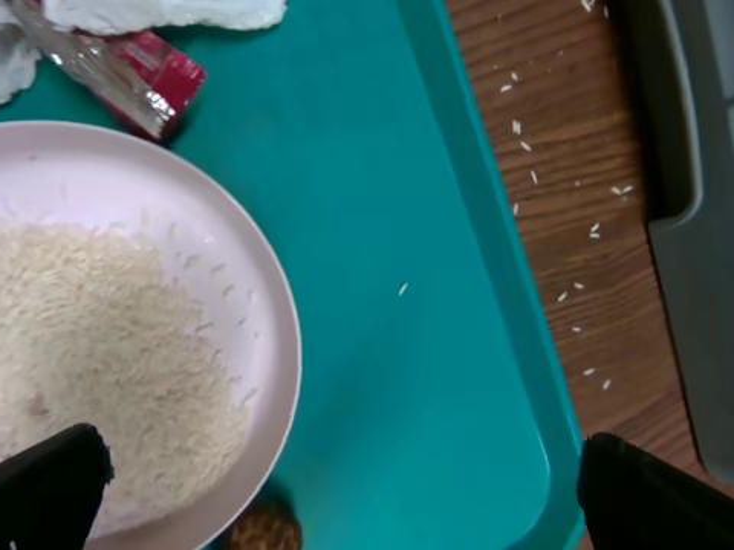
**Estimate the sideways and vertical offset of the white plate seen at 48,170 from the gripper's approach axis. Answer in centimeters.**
11.3 cm left, 2.6 cm up.

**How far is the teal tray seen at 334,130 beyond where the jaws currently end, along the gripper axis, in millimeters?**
168 mm.

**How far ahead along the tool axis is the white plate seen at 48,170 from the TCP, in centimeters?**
11.6 cm.

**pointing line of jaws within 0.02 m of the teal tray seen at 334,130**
No.

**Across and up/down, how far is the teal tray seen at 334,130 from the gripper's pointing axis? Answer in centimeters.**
0.4 cm left, 3.1 cm up.

